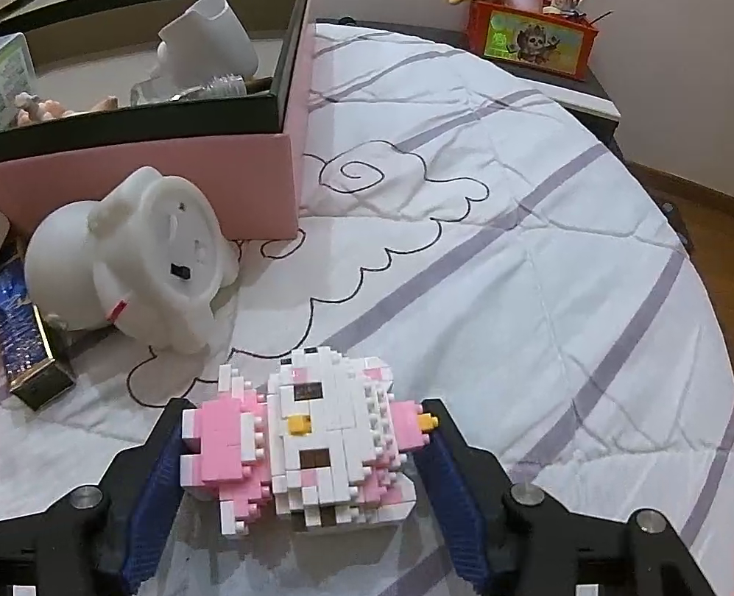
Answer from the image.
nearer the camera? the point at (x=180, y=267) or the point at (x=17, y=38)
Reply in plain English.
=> Going with the point at (x=180, y=267).
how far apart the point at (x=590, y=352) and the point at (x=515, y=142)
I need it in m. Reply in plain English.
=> Estimated: 0.119m.
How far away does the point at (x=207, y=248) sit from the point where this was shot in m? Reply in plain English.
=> Maybe 0.128m.
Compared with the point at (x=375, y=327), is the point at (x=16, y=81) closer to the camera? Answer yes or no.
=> No.
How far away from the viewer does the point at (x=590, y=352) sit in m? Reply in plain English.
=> Roughly 0.138m from the viewpoint.
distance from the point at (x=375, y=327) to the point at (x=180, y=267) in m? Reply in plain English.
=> approx 0.061m
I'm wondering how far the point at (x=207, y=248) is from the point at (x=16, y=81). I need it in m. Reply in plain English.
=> The distance is about 0.213m.
